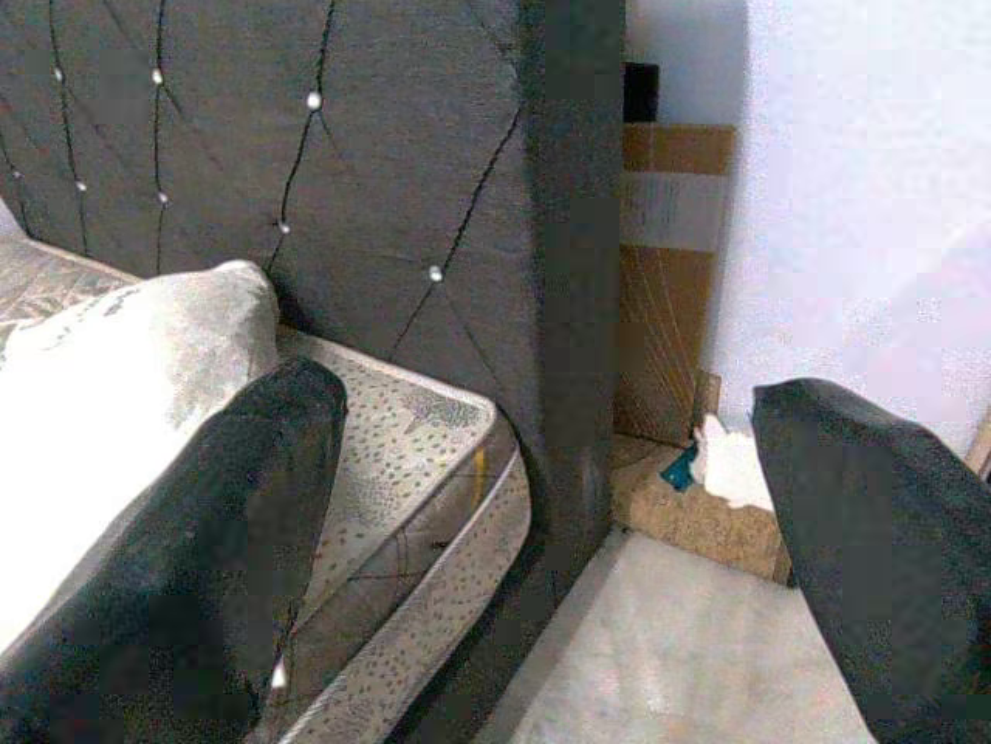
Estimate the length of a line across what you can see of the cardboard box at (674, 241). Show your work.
Actual size ≈ 50.3 cm
Edges: (668, 442), (679, 126)
Size in the image = √((679 − 668)² + (442 − 126)²) = 316 px
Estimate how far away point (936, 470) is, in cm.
6.9
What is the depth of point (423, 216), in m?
0.628
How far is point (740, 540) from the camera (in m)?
0.914
